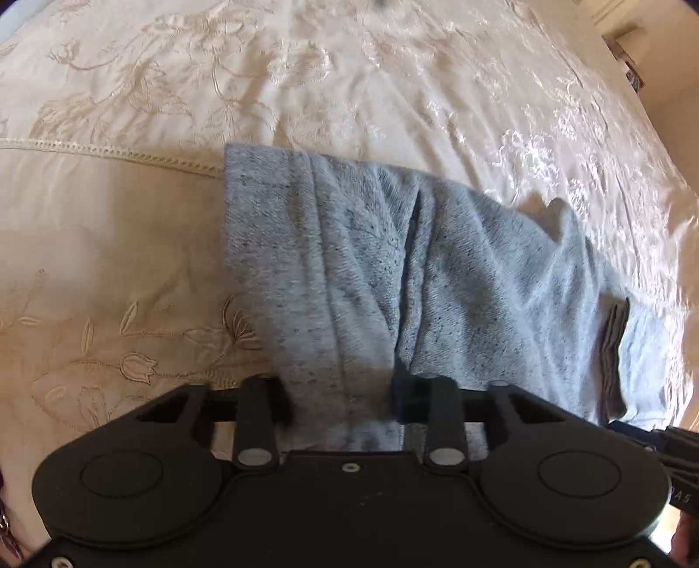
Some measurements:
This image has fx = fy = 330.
> Please report how much more distance separates the camera from the spot at (333,26) than from the spot at (312,141). (Unit: mm) Roughly is fine. Leave out the unit.
39
> If I'm looking through this camera, how far away is the spot at (231,104) (mm)? Roughly is fine. Leave out the unit.
172
> For this image, determine the depth of the spot at (576,405). (Unit: mm) Roughly is fine. Leave out the unit.
223
